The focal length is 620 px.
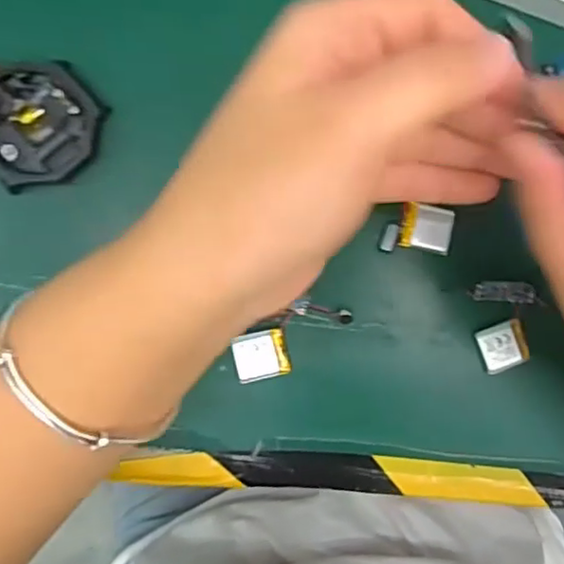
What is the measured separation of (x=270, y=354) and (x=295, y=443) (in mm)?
46

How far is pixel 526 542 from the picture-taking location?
407mm

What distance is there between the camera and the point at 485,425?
0.332 m

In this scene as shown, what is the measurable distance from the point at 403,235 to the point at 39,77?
0.559ft

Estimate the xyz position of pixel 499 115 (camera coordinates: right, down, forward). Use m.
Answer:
(0.070, -0.052, 0.191)

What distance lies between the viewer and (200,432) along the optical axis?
0.964ft

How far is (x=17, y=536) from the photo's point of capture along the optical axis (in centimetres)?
24.4

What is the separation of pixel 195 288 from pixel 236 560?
0.894ft

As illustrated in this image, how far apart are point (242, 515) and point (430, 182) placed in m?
0.273

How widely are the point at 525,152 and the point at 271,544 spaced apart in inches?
11.89

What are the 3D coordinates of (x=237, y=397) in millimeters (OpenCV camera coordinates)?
(-18, 57, 305)

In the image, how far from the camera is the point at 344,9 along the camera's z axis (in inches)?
7.32

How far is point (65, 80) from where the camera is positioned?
0.291 meters

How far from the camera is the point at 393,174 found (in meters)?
0.219

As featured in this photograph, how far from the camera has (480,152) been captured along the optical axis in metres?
0.209

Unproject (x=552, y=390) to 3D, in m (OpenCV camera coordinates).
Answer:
(0.153, 0.061, 0.325)

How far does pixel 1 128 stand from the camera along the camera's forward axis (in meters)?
0.296

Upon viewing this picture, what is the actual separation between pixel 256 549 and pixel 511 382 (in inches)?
7.50
